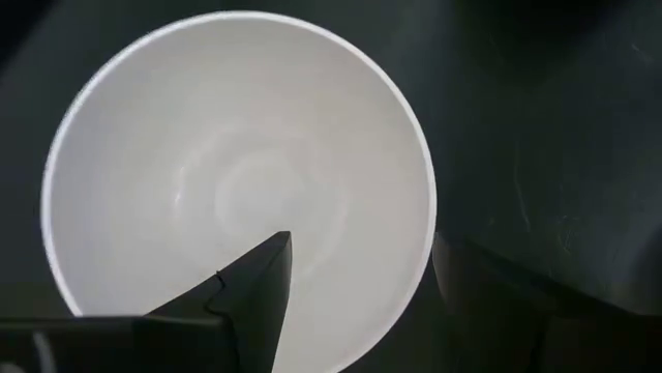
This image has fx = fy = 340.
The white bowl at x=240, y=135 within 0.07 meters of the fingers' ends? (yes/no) no
